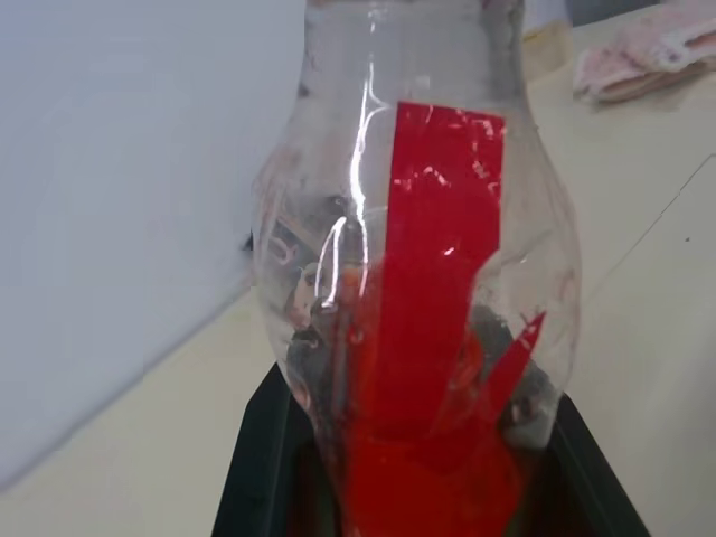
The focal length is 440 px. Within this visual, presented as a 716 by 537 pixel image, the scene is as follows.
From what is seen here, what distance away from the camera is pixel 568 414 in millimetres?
72

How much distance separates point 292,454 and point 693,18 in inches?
25.21

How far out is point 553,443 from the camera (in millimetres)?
67

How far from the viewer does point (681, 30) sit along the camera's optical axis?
0.47m

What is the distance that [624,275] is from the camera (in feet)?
0.94

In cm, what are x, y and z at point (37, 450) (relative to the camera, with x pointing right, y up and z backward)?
(-36.2, -20.0, -49.1)

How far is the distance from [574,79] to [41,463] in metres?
0.76

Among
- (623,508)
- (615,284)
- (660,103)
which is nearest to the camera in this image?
(623,508)

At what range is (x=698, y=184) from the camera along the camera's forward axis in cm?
32.8

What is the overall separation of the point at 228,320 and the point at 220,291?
0.175 ft

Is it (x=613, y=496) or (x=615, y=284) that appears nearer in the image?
(x=613, y=496)

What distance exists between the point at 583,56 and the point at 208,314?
0.57 meters

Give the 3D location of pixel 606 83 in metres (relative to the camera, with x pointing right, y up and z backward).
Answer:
(0.276, 0.211, -0.488)

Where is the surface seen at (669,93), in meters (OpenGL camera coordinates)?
(0.315, 0.182, -0.444)

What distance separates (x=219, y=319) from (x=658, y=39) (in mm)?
595

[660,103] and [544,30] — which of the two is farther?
[544,30]

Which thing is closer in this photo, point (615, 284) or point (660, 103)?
point (615, 284)

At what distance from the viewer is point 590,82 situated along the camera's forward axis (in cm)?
50.7

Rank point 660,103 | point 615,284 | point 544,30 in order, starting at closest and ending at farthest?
point 615,284
point 660,103
point 544,30

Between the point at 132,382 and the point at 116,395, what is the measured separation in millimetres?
22

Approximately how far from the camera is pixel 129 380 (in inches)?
20.92

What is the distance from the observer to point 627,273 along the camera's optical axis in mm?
287

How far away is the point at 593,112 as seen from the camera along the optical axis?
487mm
